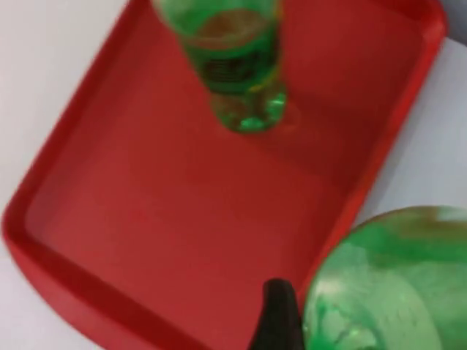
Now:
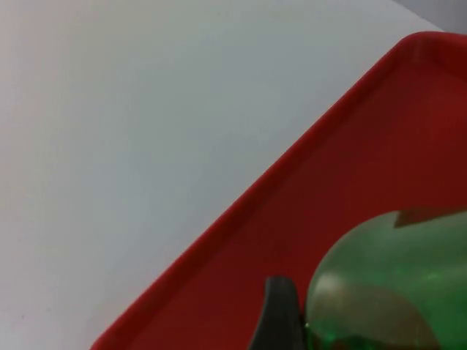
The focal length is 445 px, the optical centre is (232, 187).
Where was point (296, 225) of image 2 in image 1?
[125, 111]
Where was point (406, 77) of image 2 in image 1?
out of view
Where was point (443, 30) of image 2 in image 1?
out of view
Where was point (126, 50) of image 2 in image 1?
out of view
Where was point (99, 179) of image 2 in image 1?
out of view
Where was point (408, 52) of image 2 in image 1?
out of view
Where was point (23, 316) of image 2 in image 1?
out of view
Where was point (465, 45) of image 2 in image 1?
out of view
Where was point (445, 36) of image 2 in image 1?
out of view
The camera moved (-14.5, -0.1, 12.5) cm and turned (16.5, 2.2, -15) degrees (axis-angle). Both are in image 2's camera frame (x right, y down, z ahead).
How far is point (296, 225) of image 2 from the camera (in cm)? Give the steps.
In image 1: (125, 111)
Lens distortion: small
With the camera's turn undone = (125, 111) rotated by (-16.5, -2.2, 15) degrees = (115, 211)
Disparity in x = 115 - 296 = -181 px
Pixels from centre = 115 - 232 = -117 px
Depth = (focal length * move right - pixels from centre * move ahead) / disparity = (445 * (-14.5) - (-117) * 12.5) / (-181) = (-6452.5 - (-1462.5)) / (-181) = -4990 / (-181) = 27.6 cm
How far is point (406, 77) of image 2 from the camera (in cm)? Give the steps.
In image 1: out of view, so can't triangulate
Estimated depth ~ 32.9 cm
